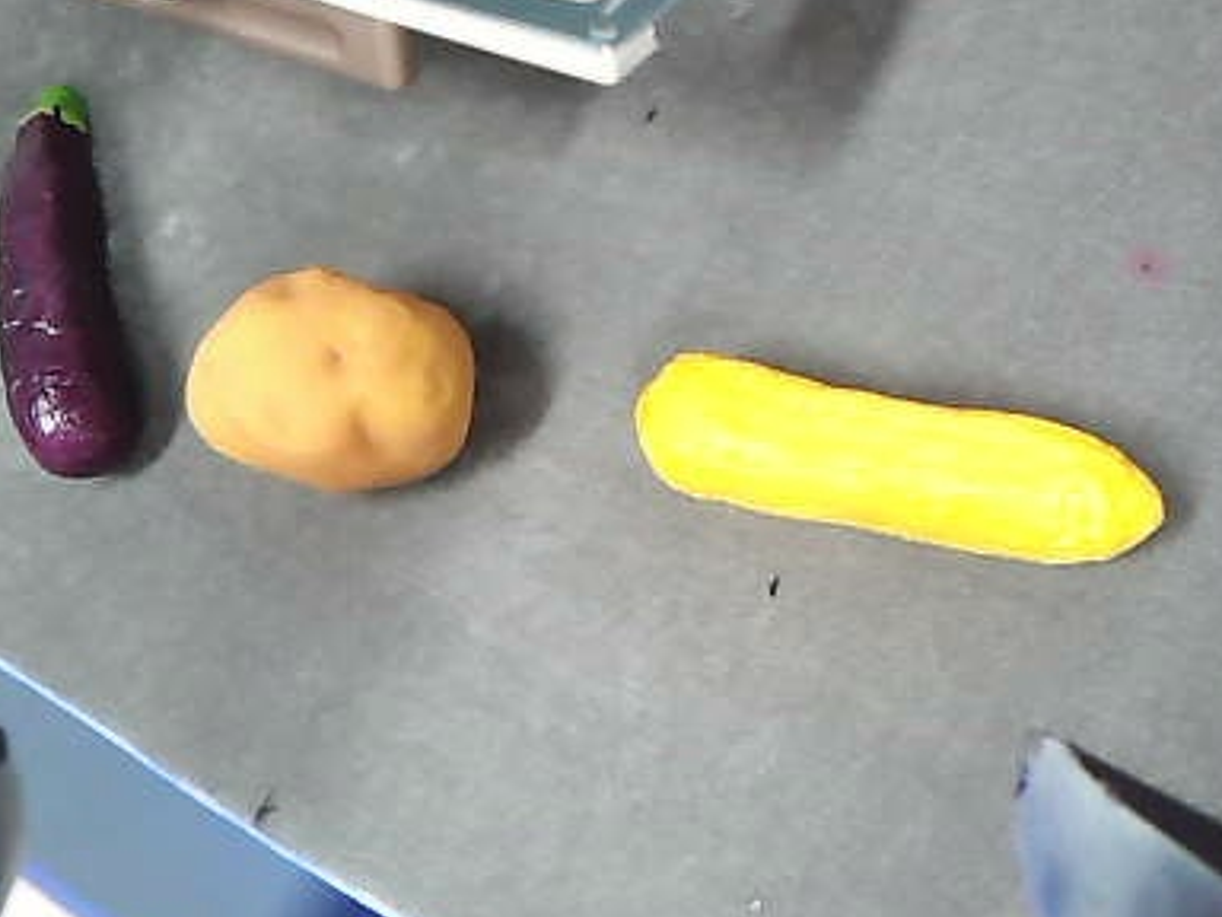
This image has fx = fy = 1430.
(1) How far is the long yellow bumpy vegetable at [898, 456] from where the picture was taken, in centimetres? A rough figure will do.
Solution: Approx. 36cm.
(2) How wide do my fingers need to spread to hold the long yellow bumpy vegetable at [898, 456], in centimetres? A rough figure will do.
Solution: Approx. 3cm.
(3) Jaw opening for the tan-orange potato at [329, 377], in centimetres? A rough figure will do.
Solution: Approx. 8cm.
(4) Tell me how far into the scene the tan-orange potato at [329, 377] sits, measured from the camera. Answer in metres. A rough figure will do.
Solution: Approx. 0.40m.
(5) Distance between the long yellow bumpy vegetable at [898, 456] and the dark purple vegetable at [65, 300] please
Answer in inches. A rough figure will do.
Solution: Approx. 11in.
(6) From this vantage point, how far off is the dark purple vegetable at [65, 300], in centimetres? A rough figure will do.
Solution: Approx. 47cm.
